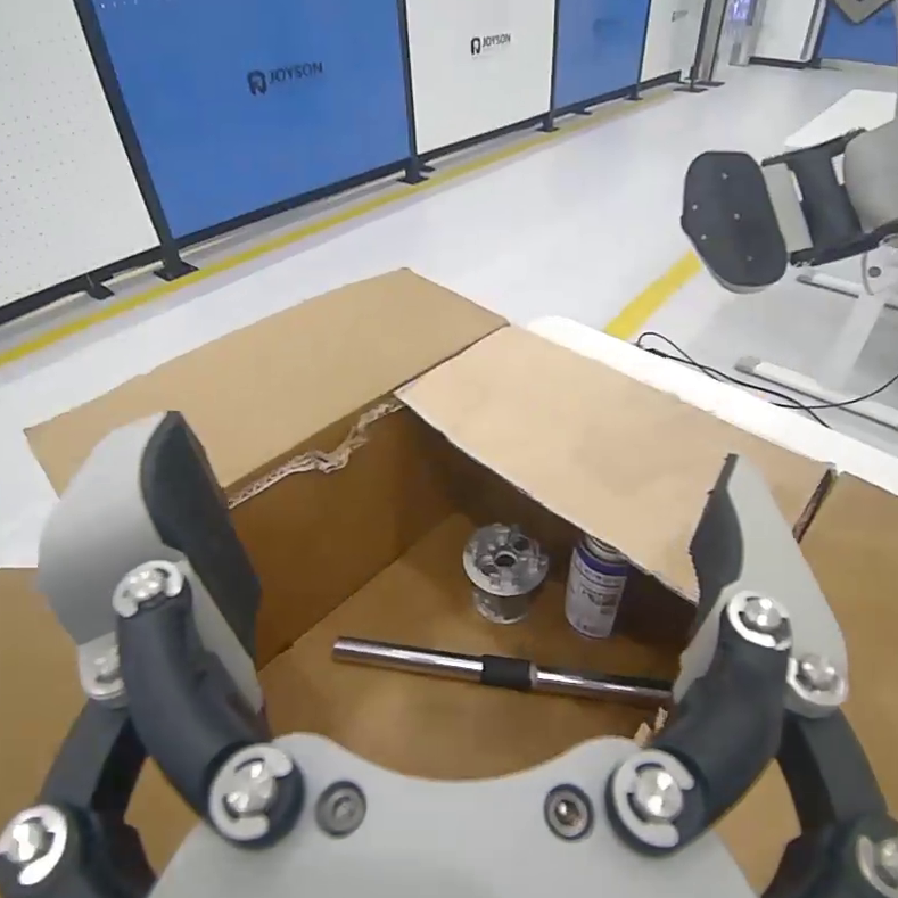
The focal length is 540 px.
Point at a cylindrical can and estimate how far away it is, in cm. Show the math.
Position in the image: (598, 568)
Endpoints: (567, 580), (620, 594)
Size in the image = √((620 − 567)² + (594 − 580)²) = 55 px
Physical size ≈ 3.4 cm
Distance from the camera = focal length × physical size / size in the image = 540 × 3.4 / 55 = 33.4 cm
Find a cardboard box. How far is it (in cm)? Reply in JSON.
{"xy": [379, 418], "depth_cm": 36.4}
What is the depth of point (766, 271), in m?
0.22
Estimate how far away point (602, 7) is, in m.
3.91
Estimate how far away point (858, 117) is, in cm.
138.1
